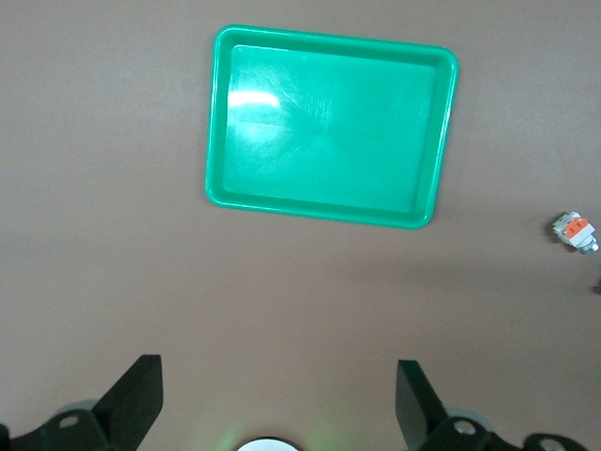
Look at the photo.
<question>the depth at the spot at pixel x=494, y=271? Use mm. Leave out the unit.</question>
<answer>619</answer>
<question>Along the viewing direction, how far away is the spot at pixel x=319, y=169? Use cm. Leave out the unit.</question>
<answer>59.9</answer>
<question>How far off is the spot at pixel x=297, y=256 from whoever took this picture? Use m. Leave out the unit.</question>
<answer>0.628</answer>
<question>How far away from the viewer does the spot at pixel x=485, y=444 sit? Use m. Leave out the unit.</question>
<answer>0.098</answer>
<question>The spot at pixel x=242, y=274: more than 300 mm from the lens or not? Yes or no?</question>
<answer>Yes</answer>
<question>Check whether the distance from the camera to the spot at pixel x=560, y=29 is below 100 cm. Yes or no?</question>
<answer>Yes</answer>
